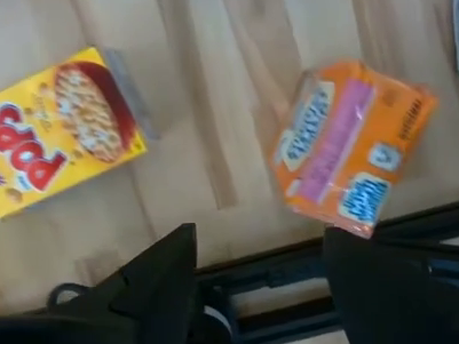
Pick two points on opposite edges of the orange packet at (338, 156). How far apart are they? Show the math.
Real size ≈ 6.7 cm
Edges: (310, 218), (377, 72)
Size in the image = √((377 - 310)² + (218 - 72)²) = 161 px
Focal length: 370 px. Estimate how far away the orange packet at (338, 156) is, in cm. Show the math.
Depth = focal length · real size / size in the image = 370 · 6.7 / 161 = 15.4 cm
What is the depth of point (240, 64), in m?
0.267
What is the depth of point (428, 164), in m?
0.287
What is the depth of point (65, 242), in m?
0.298
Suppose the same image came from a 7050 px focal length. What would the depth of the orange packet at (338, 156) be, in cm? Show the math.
Depth = focal length · real size / size in the image = 7050 · 6.7 / 161 = 293.4 cm
